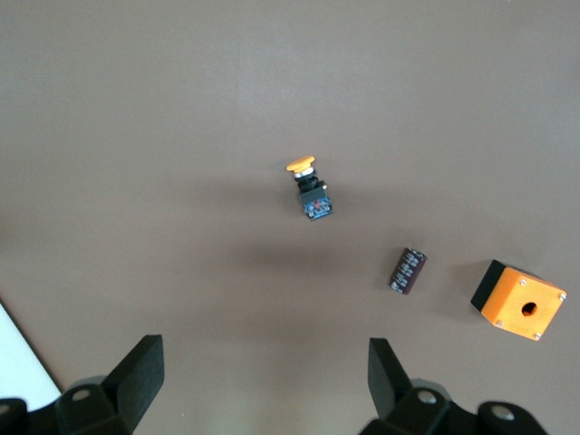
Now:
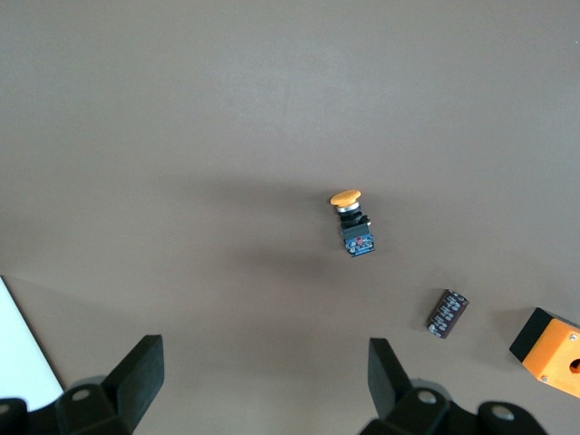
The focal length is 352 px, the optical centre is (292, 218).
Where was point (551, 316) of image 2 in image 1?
[505, 266]
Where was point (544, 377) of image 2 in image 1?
[498, 322]
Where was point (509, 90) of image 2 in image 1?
[449, 50]
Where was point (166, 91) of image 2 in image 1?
[120, 71]
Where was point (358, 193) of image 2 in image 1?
[312, 158]
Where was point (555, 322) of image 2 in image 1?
[508, 270]
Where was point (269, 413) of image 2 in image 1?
[247, 380]
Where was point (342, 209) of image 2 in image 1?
[297, 175]
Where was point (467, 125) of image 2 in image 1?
[412, 87]
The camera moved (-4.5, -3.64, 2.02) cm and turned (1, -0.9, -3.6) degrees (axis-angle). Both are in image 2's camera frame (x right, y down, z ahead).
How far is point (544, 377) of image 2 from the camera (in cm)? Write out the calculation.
In image 1: (498, 322)
Lens distortion: small
Without the rotation = (498, 322) rotated by (-1, 0.9, 3.6) degrees = (499, 343)
Shift in x = 499 − 544 = -45 px
Pixels from centre = 499 − 292 = 207 px
Depth = (focal length × move right − pixels from centre × move ahead) ÷ shift = (352 × (-4.5) − 207 × 2.02) ÷ (-45) = (-1584 − 418.14) ÷ (-45) = -2002.14 ÷ (-45) = 44.5 cm
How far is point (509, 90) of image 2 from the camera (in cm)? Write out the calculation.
In image 1: (449, 50)
Lens distortion: small
Without the rotation = (449, 50) rotated by (-1, 0.9, 3.6) degrees = (464, 67)
Shift in x = 464 − 509 = -45 px
Pixels from centre = 464 − 292 = 172 px
Depth = (focal length × move right − pixels from centre × move ahead) ÷ shift = (352 × (-4.5) − 172 × 2.02) ÷ (-45) = (-1584 − 347.44) ÷ (-45) = -1931.44 ÷ (-45) = 42.9 cm
